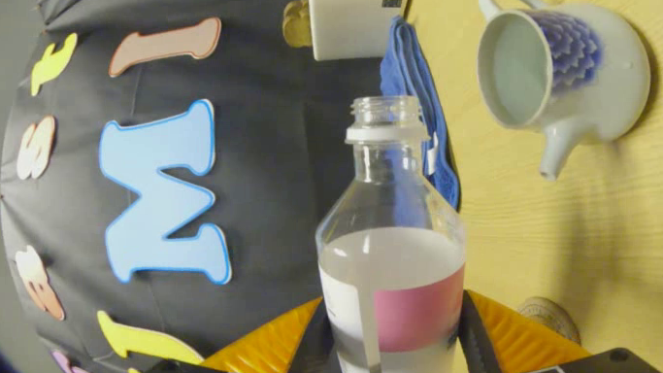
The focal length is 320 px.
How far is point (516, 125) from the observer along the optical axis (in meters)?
0.118

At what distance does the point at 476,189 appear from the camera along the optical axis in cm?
34.0

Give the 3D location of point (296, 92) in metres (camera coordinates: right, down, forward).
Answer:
(-0.078, -0.220, 0.621)

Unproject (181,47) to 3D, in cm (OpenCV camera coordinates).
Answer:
(-39.7, -37.9, 64.3)

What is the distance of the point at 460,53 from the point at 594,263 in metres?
0.295

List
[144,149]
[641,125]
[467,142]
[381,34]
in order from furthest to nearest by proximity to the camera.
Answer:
[144,149] → [381,34] → [467,142] → [641,125]

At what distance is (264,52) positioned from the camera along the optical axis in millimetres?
637

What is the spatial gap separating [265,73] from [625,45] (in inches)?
25.71

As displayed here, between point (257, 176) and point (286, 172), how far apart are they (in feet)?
0.193

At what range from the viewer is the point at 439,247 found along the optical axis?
0.104m

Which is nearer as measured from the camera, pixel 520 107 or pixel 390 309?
pixel 390 309

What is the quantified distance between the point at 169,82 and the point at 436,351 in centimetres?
76.3

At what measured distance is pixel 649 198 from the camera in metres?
0.102

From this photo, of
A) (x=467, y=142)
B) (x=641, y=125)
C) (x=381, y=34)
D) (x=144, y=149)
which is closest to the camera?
(x=641, y=125)

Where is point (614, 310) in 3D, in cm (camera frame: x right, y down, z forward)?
(18.2, 10.3, 12.6)

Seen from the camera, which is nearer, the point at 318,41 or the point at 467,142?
the point at 467,142

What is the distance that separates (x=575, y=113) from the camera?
95 mm

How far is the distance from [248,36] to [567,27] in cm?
71.7

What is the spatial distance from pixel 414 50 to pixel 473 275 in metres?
0.395

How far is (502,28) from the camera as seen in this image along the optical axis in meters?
0.114

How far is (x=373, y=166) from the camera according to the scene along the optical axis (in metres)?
0.112

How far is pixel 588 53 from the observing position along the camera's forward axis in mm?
79

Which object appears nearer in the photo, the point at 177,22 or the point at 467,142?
the point at 467,142
